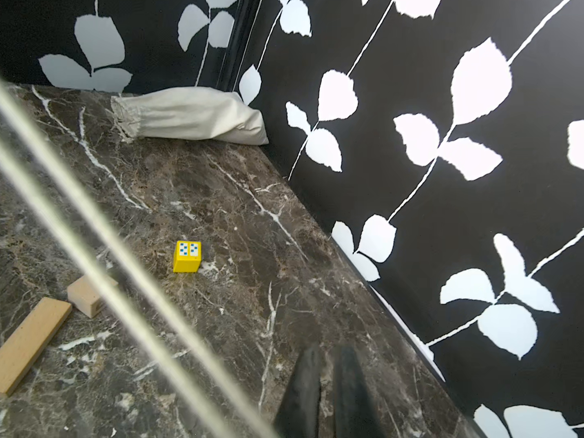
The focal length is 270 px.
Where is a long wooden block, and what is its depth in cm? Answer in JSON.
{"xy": [3, 372], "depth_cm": 22.9}
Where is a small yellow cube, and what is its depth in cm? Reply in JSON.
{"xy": [187, 255], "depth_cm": 36.5}
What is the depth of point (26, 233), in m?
0.30
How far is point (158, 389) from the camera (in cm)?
28.0
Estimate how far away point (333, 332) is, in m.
0.43
